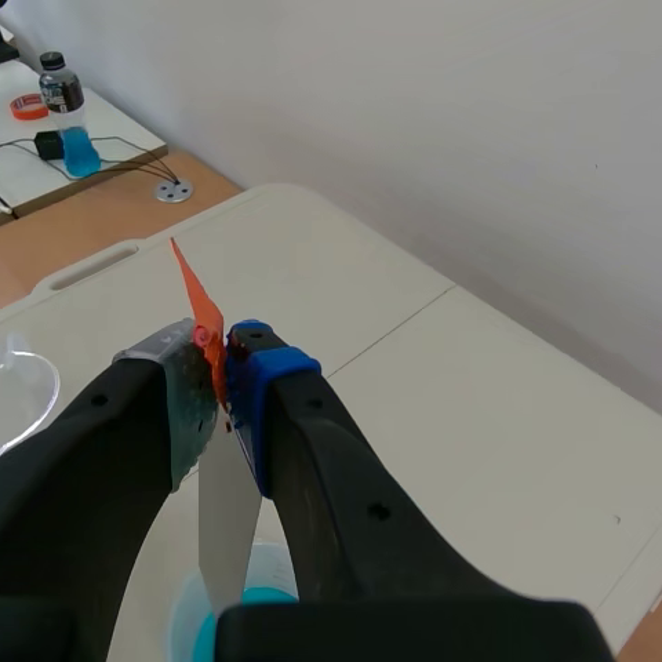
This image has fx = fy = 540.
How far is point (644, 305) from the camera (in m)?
0.550
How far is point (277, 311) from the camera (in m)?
0.524
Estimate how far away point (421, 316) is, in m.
0.516
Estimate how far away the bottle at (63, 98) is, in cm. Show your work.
Actual span ~ 22.0 cm
Opposite edges: (48, 53), (89, 174)
Apparent span = sqrt((89 - 48)**2 + (174 - 53)**2) = 128 px
Depth = focal length * actual span / apparent span = 540 * 22.0 / 128 = 92.8 cm
